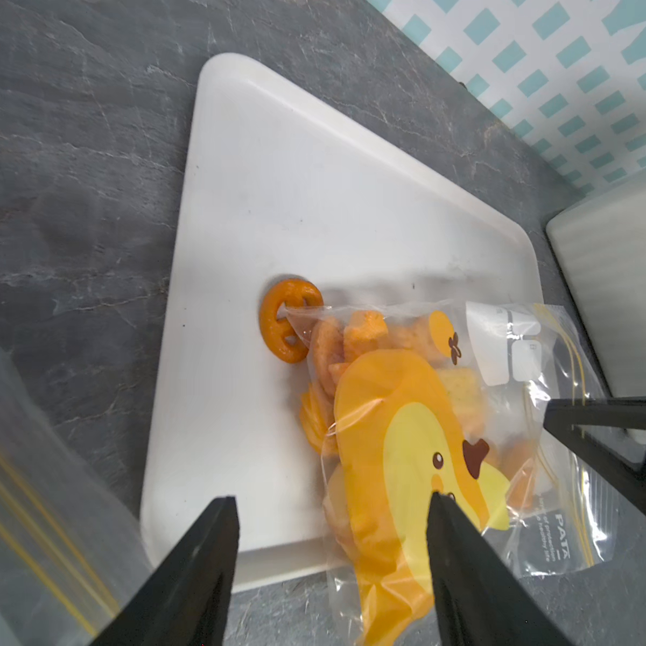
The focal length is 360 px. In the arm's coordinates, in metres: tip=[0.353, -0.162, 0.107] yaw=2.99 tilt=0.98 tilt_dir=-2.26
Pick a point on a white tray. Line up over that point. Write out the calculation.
White tray: pixel (304, 198)
Going straight down, the gripper lands at: (209, 488)
Gap right in the image ≈ 0.045 m
Gap up in the image ≈ 0.161 m
Image right, in the arm's axes = (cos(yaw), sin(yaw)) = (cos(2.99), sin(2.99)) = (-0.989, 0.151)
Image up, in the arm's axes = (-sin(yaw), cos(yaw)) = (-0.151, -0.989)
Move = gap right × image right + gap up × image up = 0.045 × (-0.989, 0.151) + 0.161 × (-0.151, -0.989) = (-0.069, -0.152) m
Goal = tip + move = (0.353, -0.162) + (-0.069, -0.152) = (0.284, -0.314) m
Distance to move = √((-0.069)² + (-0.152)²) = 0.167 m
Already lined up (within 0.02 m)? 0.167 ≥ 0.02, so no
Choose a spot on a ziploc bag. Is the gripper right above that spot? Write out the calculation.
Ziploc bag: pixel (434, 382)
Going straight down, the gripper lands at: (209, 488)
Gap right in the image ≈ 0.096 m
Gap up in the image ≈ 0.046 m
Image right, in the arm's axes = (cos(yaw), sin(yaw)) = (cos(2.99), sin(2.99)) = (-0.989, 0.151)
Image up, in the arm's axes = (-sin(yaw), cos(yaw)) = (-0.151, -0.989)
Move = gap right × image right + gap up × image up = 0.096 × (-0.989, 0.151) + 0.046 × (-0.151, -0.989) = (-0.102, -0.031) m
Goal = tip + move = (0.353, -0.162) + (-0.102, -0.031) = (0.251, -0.193) m
Distance to move = √((-0.102)² + (-0.031)²) = 0.107 m
Lined up (within 0.02 m)? 0.107 ≥ 0.02, so no
